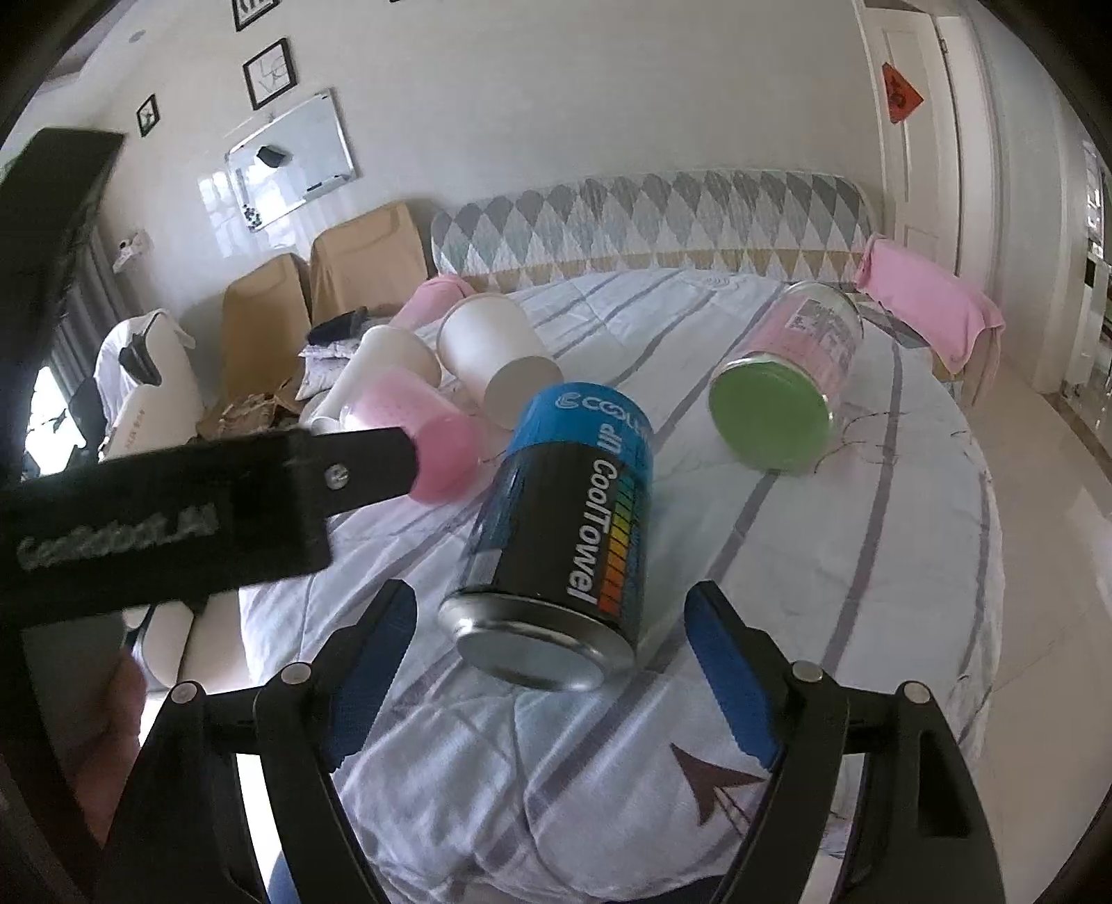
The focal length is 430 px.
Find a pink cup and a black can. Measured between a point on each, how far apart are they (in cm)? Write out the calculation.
Pink cup: pixel (445, 437), depth: about 20.9 cm
Black can: pixel (542, 607), depth: about 11.0 cm
Difference across the image: about 7.3 cm
Depth difference = 20.9 - 11.0 = 9.9 cm
Straight-line distance = sqrt(difference across the image^2 + depth difference^2) = sqrt(7.3^2 + 9.9^2) = 12.3 cm
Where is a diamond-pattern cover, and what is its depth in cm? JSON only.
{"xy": [773, 224], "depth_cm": 105.9}
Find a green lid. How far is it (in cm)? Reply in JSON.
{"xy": [770, 412], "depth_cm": 17.6}
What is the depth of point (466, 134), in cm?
108.8
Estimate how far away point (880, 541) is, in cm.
14.5
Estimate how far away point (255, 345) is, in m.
1.475
